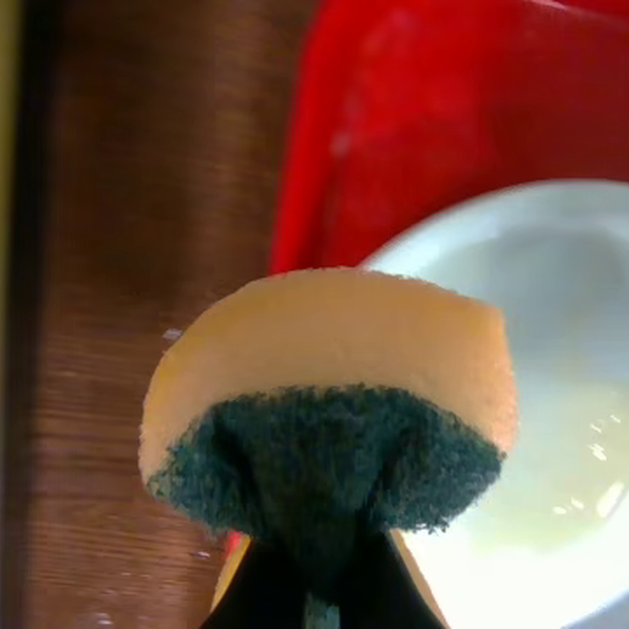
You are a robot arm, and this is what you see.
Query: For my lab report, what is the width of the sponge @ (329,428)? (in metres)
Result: Measured across, the sponge @ (329,428) comes to 0.046 meters.
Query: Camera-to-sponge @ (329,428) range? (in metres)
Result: The distance from the camera to the sponge @ (329,428) is 0.069 meters.
